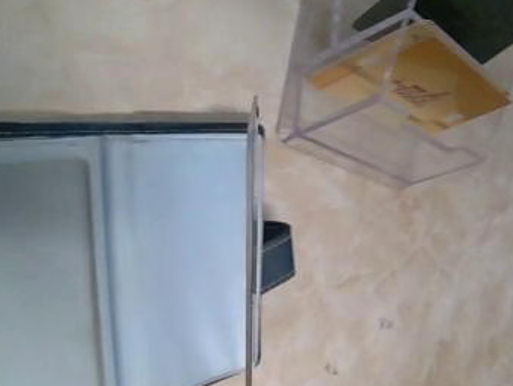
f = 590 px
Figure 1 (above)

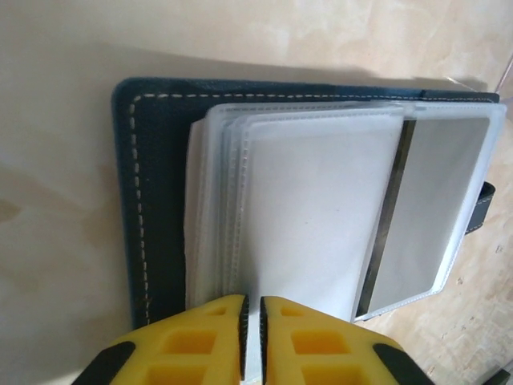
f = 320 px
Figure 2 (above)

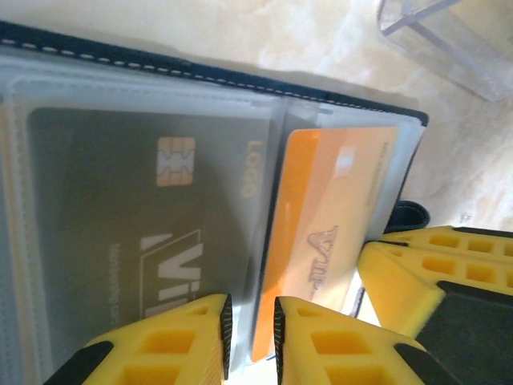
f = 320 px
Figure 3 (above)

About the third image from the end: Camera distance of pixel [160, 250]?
20.3 cm
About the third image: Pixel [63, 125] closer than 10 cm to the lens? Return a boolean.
true
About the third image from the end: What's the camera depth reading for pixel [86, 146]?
18.1 cm
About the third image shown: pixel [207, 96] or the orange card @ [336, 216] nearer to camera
pixel [207, 96]
